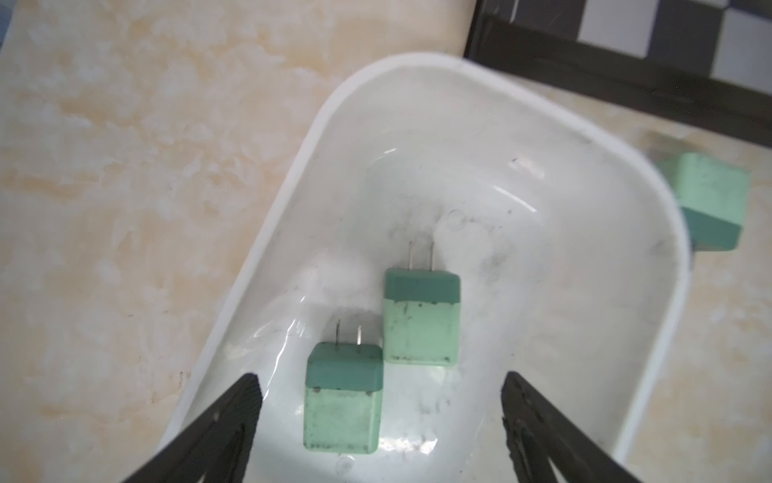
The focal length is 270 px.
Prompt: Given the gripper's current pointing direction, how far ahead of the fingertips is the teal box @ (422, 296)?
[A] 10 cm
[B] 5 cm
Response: B

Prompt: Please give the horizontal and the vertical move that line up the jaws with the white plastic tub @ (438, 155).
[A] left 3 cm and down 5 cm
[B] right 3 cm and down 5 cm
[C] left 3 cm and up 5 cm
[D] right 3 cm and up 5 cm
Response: D

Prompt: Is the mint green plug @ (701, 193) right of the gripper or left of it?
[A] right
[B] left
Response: A

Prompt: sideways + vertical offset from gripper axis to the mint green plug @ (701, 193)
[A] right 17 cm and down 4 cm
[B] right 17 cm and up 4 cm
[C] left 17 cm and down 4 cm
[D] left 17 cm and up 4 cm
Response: B

